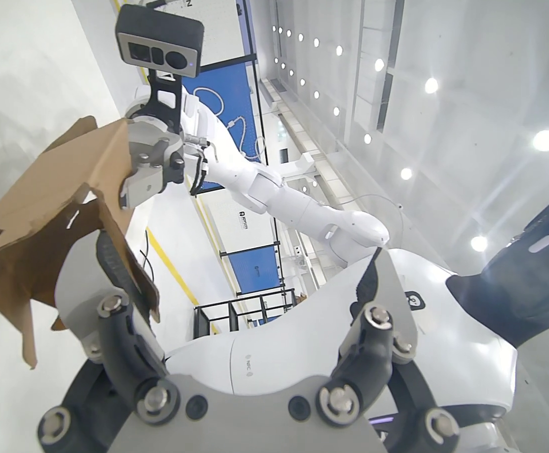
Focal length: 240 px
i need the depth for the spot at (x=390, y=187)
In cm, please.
498.3 cm

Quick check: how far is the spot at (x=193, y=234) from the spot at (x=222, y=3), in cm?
242.2 cm

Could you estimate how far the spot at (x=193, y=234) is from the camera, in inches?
119.7 in

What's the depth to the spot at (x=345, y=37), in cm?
475.3 cm

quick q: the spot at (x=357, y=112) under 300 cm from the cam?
No

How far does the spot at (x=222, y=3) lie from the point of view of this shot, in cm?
220.8 cm

